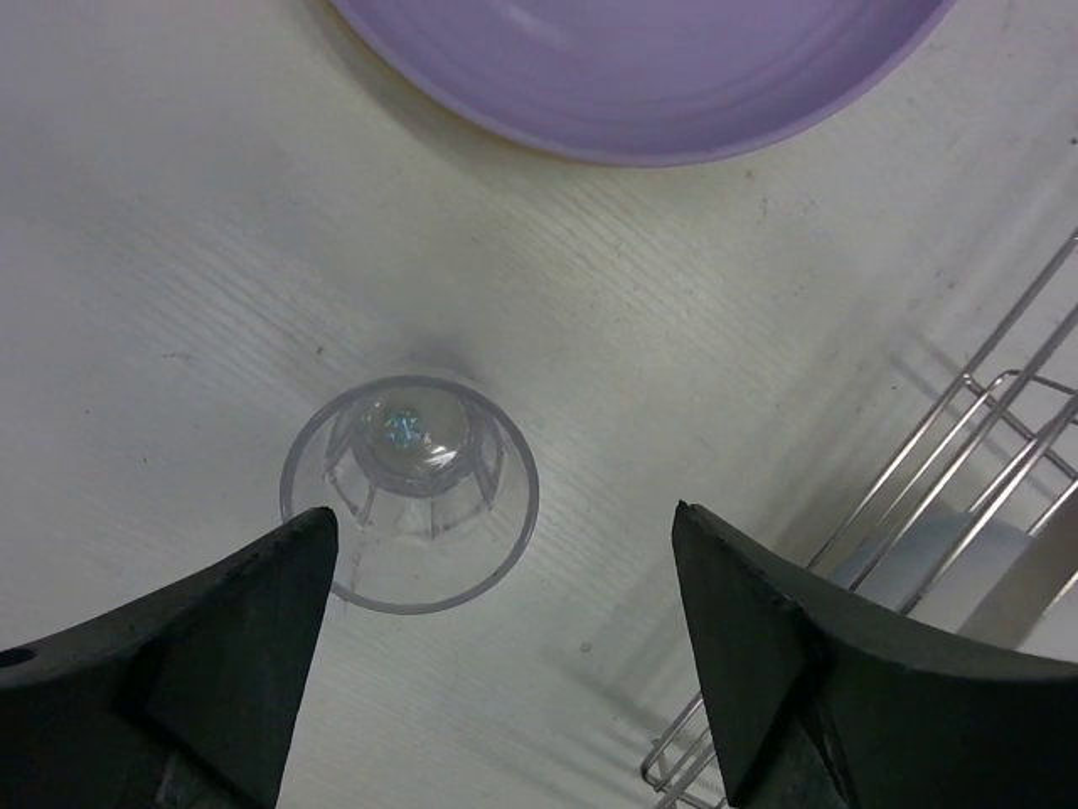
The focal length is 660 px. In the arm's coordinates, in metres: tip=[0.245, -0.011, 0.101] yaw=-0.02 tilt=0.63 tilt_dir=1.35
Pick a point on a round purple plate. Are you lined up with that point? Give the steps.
Round purple plate: at (637, 83)
Going straight down, the gripper lands at: (486, 419)
Offset right in the image: about 0.045 m
Offset up in the image: about 0.108 m
Image right, in the arm's axes = (cos(yaw), sin(yaw)) = (cos(-0.02), sin(-0.02)) = (1.000, -0.020)
Image up, in the arm's axes = (-sin(yaw), cos(yaw)) = (0.020, 1.000)
Move = offset right * image right + offset up * image up = 0.045 * (1.000, -0.020) + 0.108 * (0.020, 1.000) = (0.047, 0.107) m
New position = tip + move = (0.245, -0.011) + (0.047, 0.107) = (0.292, 0.096) m
Distance to move = sqrt(0.047^2 + 0.107^2) = 0.117 m
Lined up (within 0.02 m)? 0.117 >= 0.02, so no
